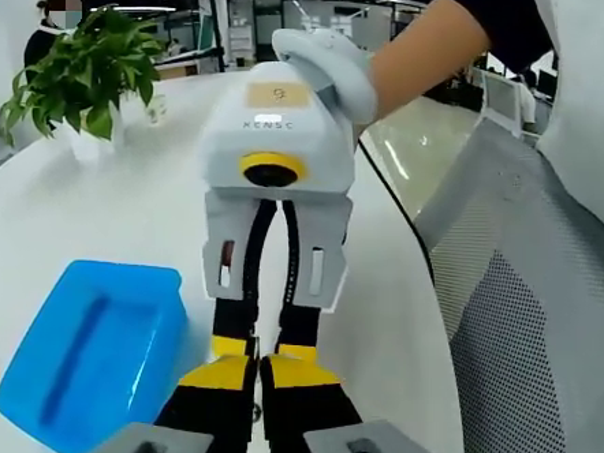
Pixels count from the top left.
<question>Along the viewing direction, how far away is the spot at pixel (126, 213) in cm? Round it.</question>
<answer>Approx. 36 cm.</answer>
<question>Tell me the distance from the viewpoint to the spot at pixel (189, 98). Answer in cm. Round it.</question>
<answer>Approx. 94 cm.</answer>
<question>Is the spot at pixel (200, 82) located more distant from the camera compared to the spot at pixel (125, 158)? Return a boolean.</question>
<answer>True</answer>
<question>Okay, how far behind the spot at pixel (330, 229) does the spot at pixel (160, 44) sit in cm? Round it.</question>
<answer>Approx. 32 cm.</answer>
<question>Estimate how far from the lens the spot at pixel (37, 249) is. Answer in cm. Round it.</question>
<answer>Approx. 28 cm.</answer>
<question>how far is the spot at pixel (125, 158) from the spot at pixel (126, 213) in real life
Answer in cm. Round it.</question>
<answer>Approx. 23 cm.</answer>
